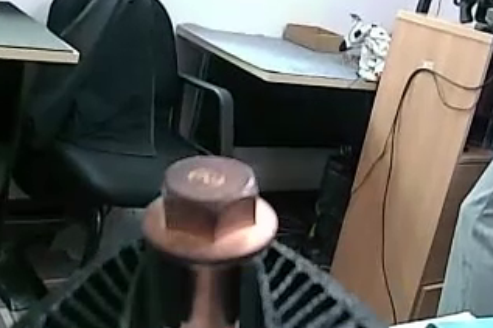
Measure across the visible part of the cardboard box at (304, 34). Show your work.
True span ≈ 22.9 cm
Endpoints: (285, 28), (339, 46)
Span in pixels = √((339 - 285)² + (46 - 28)²) = 57 px
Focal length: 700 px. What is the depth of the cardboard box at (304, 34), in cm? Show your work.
Distance from the camera = focal length · true span / span in pixels = 700 · 22.9 / 57 = 281.2 cm
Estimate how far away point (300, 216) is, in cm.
301.3
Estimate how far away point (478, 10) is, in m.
2.023
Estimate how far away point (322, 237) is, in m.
2.805
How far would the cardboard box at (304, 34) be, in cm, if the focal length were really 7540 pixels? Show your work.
Distance from the camera = focal length · true span / span in pixels = 7540 · 22.9 / 57 = 3029.2 cm
